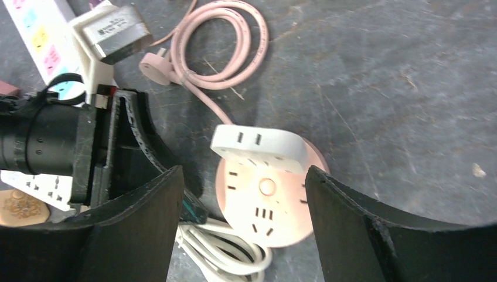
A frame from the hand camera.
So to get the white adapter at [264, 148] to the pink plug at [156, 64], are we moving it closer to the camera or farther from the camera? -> Farther
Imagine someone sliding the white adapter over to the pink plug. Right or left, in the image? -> Left
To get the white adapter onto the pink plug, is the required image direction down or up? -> Up
